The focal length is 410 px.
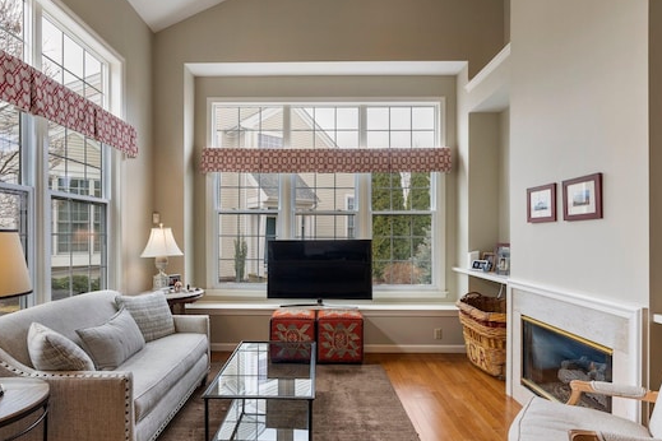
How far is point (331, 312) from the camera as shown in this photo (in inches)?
164

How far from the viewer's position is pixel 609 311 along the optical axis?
224 centimetres

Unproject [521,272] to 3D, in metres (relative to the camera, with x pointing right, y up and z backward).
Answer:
(1.45, -0.40, -3.22)

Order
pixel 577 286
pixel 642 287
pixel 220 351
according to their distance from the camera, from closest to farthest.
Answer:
pixel 642 287 < pixel 577 286 < pixel 220 351

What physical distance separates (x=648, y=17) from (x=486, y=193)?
2.59 m

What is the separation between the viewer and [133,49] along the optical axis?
400 cm

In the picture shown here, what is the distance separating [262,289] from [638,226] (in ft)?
12.2

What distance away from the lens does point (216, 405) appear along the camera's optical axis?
2.96 m

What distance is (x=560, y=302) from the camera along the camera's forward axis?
272cm

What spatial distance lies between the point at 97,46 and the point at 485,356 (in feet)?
14.2

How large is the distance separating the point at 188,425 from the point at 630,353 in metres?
2.60

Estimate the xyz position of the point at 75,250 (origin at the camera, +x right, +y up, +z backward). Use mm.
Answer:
(-2050, -242, -3185)

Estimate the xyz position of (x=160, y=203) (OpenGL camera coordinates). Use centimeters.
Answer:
(-190, 19, -446)

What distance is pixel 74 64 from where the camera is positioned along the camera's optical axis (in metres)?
3.22

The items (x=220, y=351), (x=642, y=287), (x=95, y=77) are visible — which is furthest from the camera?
(x=220, y=351)

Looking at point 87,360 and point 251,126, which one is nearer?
point 87,360

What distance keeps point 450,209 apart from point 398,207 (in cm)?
60

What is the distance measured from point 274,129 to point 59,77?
2.38 metres

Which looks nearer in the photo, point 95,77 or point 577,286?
point 577,286

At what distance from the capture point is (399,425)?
108 inches

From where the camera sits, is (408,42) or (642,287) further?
(408,42)

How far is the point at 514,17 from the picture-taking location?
3328 millimetres

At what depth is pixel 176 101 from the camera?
4.50 meters
